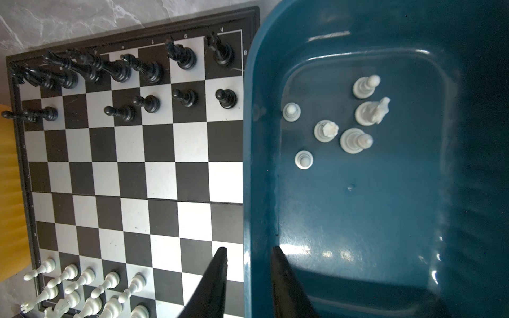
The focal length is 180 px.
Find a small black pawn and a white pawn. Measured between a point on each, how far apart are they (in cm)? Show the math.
Small black pawn: at (149, 103), depth ≈ 16.7 cm
White pawn: at (364, 85), depth ≈ 13.8 cm
Difference in the image plane ≈ 18.2 cm
Depth difference = 16.7 − 13.8 = 2.9 cm
Distance = √(difference in the image plane² + depth difference²) = √(18.2² + 2.9²) = 18.4 cm
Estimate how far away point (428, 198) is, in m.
0.14
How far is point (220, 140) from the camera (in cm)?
16.4
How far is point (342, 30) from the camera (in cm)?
13.0
